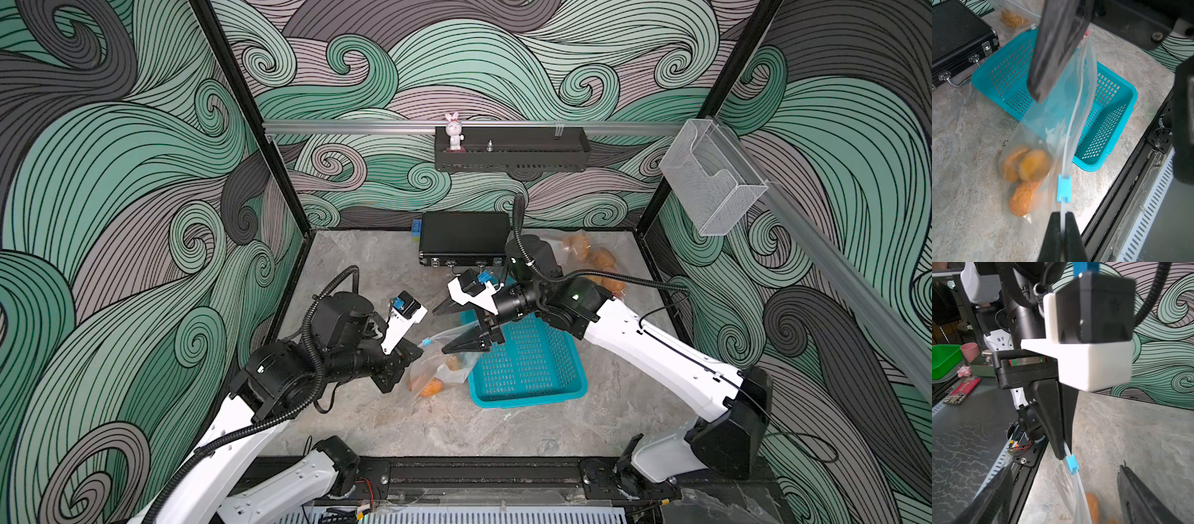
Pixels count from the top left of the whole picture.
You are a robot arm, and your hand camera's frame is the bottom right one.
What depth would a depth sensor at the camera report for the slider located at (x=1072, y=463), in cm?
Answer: Roughly 13.9 centimetres
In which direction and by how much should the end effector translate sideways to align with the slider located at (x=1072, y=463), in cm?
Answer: Right: 0.5 centimetres
